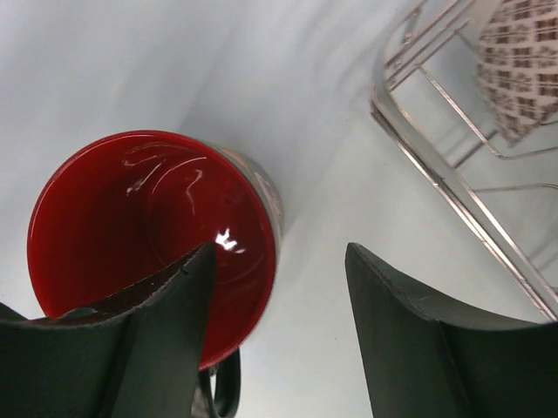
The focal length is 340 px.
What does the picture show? A dark two-fingered gripper is over a pale surface, with a mug that is red inside at the left and part of a wire basket holding a patterned item at the upper right.
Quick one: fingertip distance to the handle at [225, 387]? ~85mm.
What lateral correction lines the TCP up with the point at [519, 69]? 104mm right.
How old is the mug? The photo can't show how old the mug is.
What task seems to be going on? The gripper seems to be reaching toward the mug, perhaps to grasp or move it.
